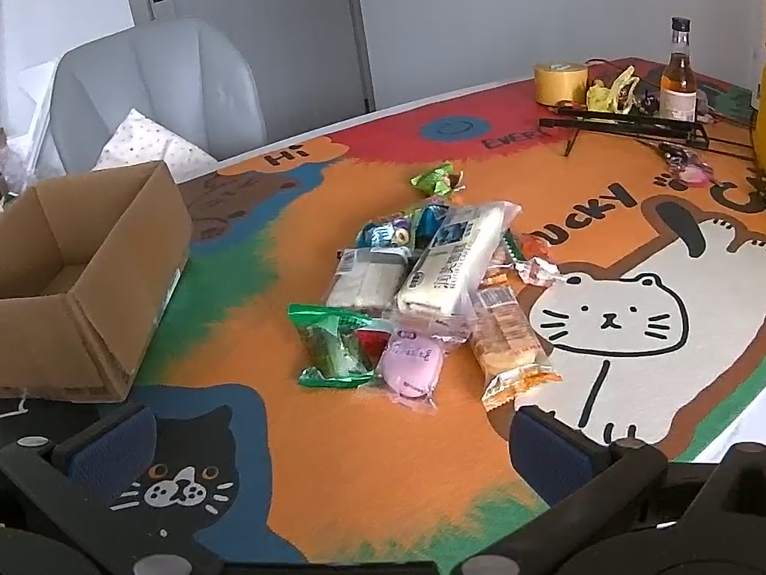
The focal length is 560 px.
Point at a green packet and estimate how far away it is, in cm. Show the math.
Location: (342, 342)
Edge pixels: (338, 387), (340, 308)
Apparent size = √((340 − 338)² + (387 − 308)²) = 79 px
Real size ≈ 5.1 cm
Distance from the camera = focal length × real size ÷ apparent size = 560 × 5.1 ÷ 79 = 36.2 cm
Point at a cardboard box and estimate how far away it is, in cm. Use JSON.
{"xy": [51, 305], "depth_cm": 32.7}
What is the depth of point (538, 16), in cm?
121.7
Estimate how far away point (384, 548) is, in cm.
26.4
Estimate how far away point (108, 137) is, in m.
1.174
